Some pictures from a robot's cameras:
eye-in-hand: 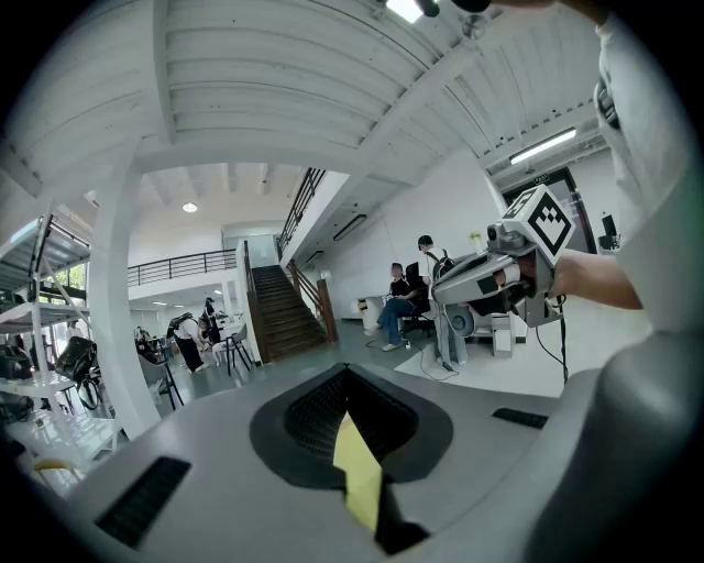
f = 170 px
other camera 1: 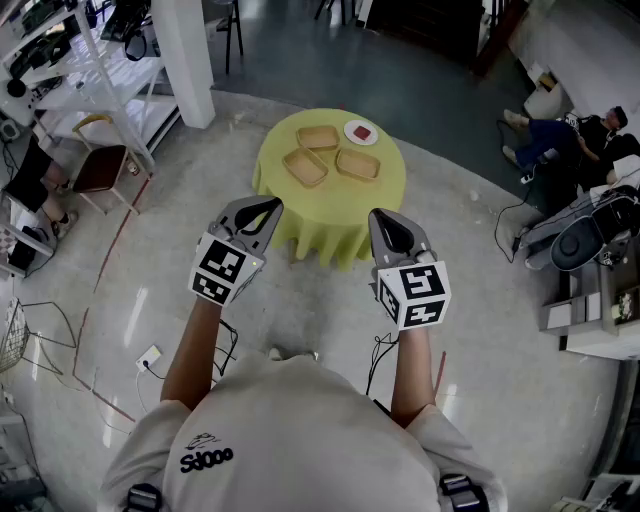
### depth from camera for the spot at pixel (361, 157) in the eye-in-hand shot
The camera depth at the spot at pixel (361, 157) in the eye-in-hand shot is 1.72 metres.

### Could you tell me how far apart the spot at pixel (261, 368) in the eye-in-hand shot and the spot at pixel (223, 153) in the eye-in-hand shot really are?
The spot at pixel (261, 368) in the eye-in-hand shot and the spot at pixel (223, 153) in the eye-in-hand shot sit about 2.86 metres from each other.

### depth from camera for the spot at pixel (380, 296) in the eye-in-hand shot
From where the picture was taken, the spot at pixel (380, 296) in the eye-in-hand shot is about 3.25 metres away.

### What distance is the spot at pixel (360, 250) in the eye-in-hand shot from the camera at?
From the lens, the spot at pixel (360, 250) in the eye-in-hand shot is about 4.05 metres away.

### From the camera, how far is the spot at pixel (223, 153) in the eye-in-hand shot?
The camera sees the spot at pixel (223, 153) in the eye-in-hand shot at a depth of 1.03 metres.

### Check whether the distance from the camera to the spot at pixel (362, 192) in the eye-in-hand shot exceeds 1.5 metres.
Yes.

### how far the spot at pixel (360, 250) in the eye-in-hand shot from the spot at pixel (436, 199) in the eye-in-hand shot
The direct distance between the spot at pixel (360, 250) in the eye-in-hand shot and the spot at pixel (436, 199) in the eye-in-hand shot works out to 2.14 metres.

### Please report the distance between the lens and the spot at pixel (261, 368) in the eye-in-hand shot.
From the lens, the spot at pixel (261, 368) in the eye-in-hand shot is about 2.31 metres away.

